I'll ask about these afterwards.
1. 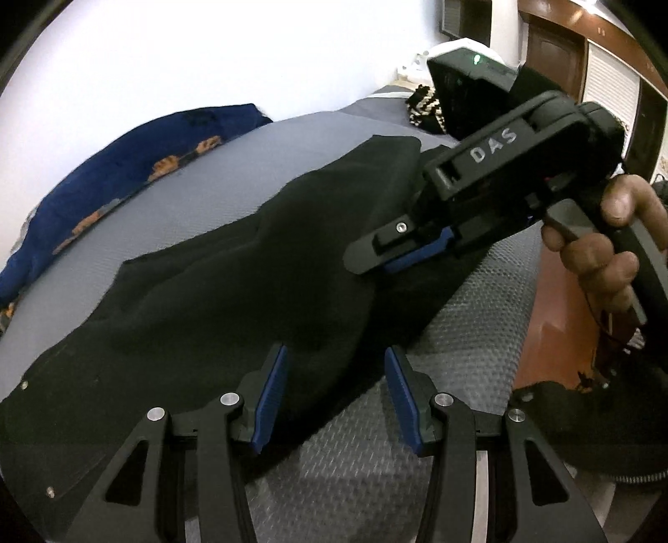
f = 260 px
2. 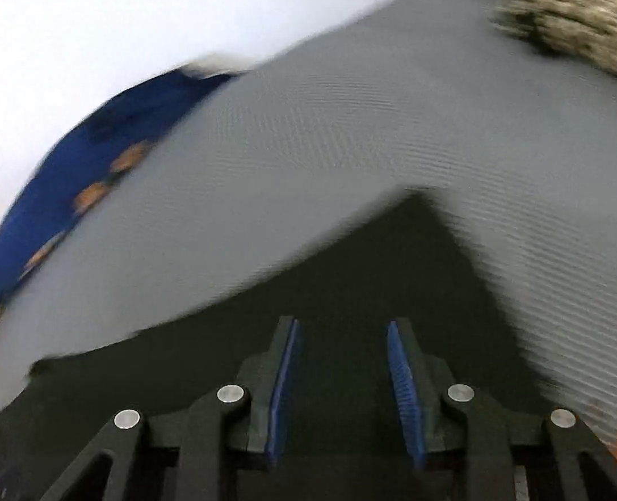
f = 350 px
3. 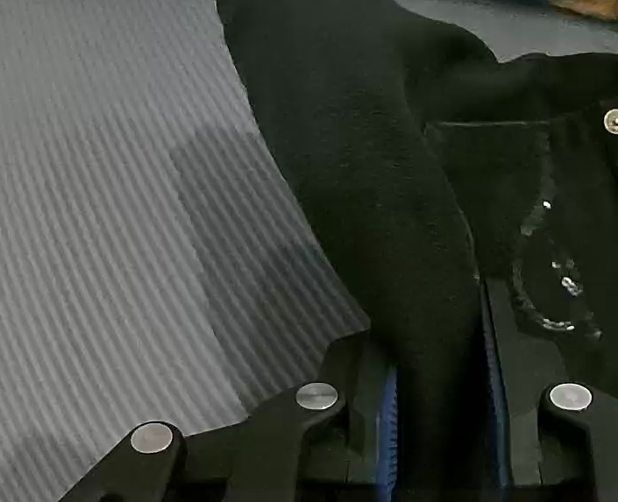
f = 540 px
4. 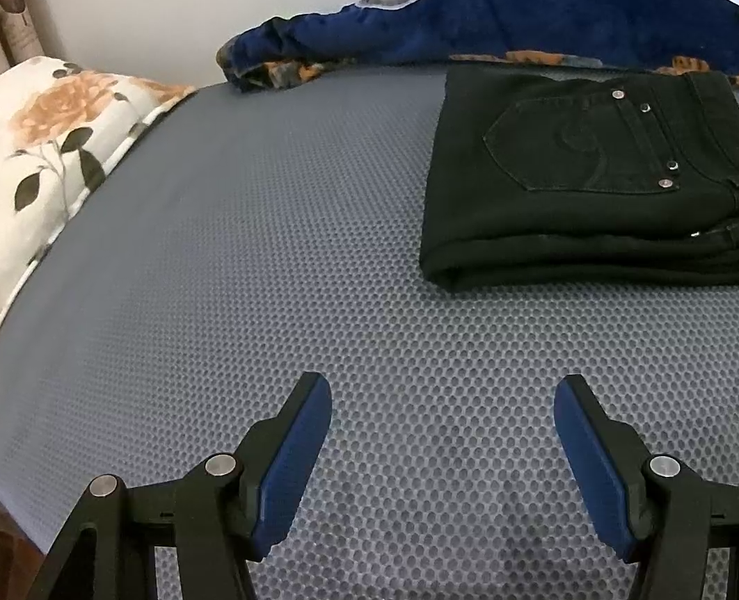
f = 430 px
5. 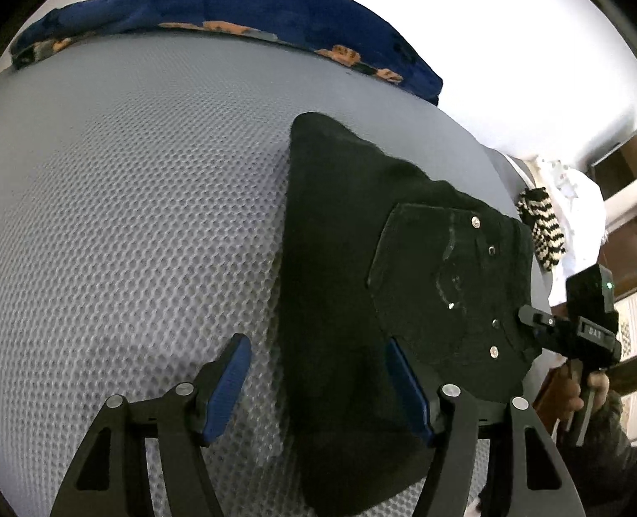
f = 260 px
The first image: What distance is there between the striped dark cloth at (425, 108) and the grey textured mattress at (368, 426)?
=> 31.6 inches
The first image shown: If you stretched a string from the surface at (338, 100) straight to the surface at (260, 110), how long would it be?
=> 11.1 inches
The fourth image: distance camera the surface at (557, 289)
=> 8.9 inches
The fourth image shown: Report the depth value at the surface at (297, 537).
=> 7.0 inches
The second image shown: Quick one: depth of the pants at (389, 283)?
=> 8.6 inches
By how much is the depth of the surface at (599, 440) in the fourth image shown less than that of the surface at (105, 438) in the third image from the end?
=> 3.9 inches
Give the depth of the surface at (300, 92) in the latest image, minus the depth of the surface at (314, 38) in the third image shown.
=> 4.3 inches
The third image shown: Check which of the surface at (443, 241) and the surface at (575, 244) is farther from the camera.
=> the surface at (575, 244)
